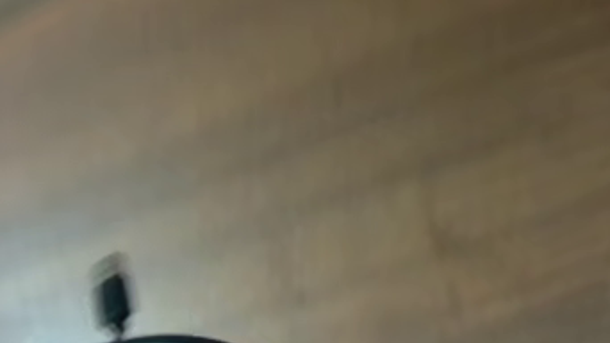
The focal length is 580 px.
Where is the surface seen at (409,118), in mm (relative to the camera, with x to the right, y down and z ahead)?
(71, -35, 398)

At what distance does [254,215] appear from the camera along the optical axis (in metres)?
0.412

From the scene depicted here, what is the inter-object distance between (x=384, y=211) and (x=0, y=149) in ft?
1.105

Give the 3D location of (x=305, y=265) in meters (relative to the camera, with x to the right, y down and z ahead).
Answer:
(0.001, 0.064, 0.391)

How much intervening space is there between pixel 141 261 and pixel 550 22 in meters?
0.331

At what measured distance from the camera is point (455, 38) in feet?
1.328

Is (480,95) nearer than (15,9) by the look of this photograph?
Yes

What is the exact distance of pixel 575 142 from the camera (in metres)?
0.363

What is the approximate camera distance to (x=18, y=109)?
0.502 metres

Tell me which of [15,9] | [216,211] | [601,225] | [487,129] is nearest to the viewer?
[601,225]

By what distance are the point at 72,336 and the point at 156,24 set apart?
0.257m

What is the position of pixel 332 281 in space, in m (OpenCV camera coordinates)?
(0.018, 0.073, 0.382)

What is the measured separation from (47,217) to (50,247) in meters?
0.026

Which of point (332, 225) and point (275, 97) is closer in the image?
point (332, 225)

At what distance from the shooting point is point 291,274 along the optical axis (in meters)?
0.392

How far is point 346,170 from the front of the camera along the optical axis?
0.401m

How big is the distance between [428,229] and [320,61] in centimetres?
14.7

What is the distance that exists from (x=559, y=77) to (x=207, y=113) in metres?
0.249

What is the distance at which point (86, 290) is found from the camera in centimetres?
43.5

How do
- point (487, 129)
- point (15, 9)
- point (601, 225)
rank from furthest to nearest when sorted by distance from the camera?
point (15, 9) → point (487, 129) → point (601, 225)

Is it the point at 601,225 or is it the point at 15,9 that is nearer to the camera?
the point at 601,225

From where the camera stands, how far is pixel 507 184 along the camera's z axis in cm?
36.8

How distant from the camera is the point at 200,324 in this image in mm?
401
